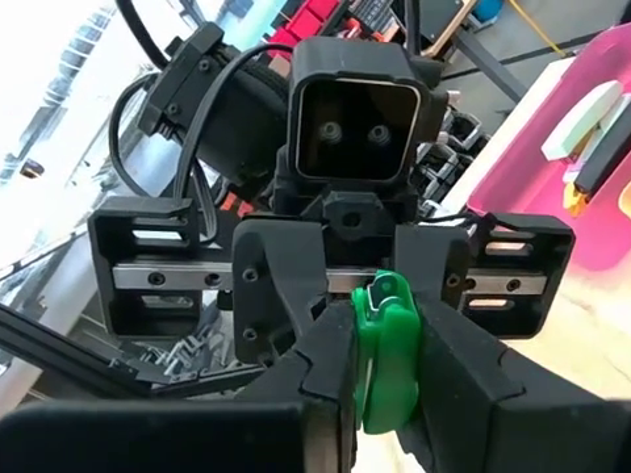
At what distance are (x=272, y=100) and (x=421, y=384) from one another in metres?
0.171

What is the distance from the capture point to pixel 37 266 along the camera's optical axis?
459.4 centimetres

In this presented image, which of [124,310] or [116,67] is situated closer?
[124,310]

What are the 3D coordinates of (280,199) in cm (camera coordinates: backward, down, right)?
(-18.0, -1.6, -1.4)

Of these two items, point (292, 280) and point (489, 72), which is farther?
point (489, 72)

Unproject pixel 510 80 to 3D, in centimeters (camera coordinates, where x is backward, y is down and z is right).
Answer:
(-230.2, -87.1, 109.2)

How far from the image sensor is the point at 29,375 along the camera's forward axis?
4621 millimetres

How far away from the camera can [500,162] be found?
50.4 cm

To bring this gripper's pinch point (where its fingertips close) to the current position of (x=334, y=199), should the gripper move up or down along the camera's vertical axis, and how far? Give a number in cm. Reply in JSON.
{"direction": "up", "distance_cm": 3.4}

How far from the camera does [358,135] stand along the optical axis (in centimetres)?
16.6

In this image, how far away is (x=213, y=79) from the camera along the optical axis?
212 mm

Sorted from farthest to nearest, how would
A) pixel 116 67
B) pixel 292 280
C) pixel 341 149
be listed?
pixel 116 67 > pixel 341 149 > pixel 292 280

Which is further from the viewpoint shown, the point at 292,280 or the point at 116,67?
the point at 116,67

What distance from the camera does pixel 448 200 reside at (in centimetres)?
66.9

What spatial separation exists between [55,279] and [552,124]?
5175mm

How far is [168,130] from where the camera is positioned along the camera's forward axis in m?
0.223

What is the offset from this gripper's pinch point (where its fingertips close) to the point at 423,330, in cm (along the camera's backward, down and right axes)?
(2.1, 0.0, 0.5)

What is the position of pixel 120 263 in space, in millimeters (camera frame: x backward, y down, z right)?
(-165, 10, -74)

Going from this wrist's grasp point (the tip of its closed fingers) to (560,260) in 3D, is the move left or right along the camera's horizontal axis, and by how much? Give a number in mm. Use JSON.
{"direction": "right", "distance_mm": 83}

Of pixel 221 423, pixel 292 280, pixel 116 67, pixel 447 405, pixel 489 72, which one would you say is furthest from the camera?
pixel 116 67

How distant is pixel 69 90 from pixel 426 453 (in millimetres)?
4712

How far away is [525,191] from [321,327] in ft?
1.657

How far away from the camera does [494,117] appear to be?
8.554ft

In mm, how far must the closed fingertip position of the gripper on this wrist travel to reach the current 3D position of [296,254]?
43

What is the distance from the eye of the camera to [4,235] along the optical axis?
420.9 centimetres

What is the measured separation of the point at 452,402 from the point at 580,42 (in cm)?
297.5

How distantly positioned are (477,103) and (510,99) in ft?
1.565
